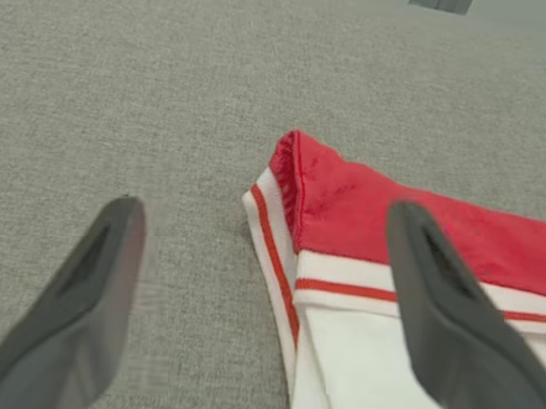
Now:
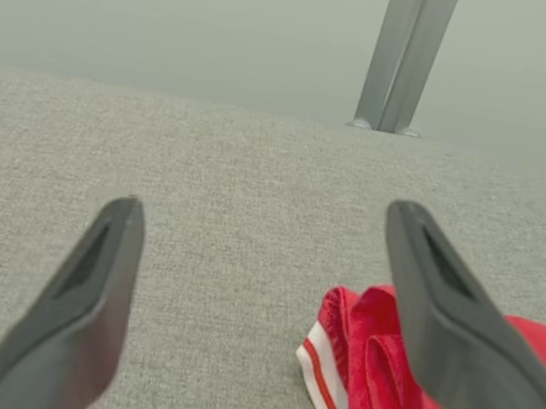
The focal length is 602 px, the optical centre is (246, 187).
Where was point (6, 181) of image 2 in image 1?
[76, 48]
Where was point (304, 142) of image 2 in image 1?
[377, 18]
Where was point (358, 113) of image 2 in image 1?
out of view
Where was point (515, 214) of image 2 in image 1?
out of view
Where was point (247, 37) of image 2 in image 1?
out of view
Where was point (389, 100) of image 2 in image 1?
out of view
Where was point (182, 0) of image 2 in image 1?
out of view
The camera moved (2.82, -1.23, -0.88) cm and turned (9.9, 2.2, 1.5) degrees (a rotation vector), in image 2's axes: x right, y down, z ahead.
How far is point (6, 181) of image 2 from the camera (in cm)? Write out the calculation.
Match in image 1: (76, 48)
Lens distortion: small
With the camera's turn undone = (76, 48) rotated by (-9.9, -2.2, -1.5) degrees = (53, 158)
Disparity in x = 53 - 6 = 47 px
Pixels from centre = 53 - 246 = -193 px
Depth = (focal length * move right - pixels from centre * move ahead) / disparity = (602 * 2.82 - (-193) * (-0.88)) / 47 = (1697.64 - 169.84) / 47 = 1527.8 / 47 = 32.5 cm
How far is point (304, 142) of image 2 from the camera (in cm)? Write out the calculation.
Match in image 1: (377, 18)
Lens distortion: small
With the camera's turn undone = (377, 18) rotated by (-9.9, -2.2, -1.5) degrees = (346, 124)
Disparity in x = 346 - 304 = 42 px
Pixels from centre = 346 - 246 = 100 px
Depth = (focal length * move right - pixels from centre * move ahead) / disparity = (602 * 2.82 - 100 * (-0.88)) / 42 = (1697.64 - (-88)) / 42 = 1785.64 / 42 = 42.5 cm
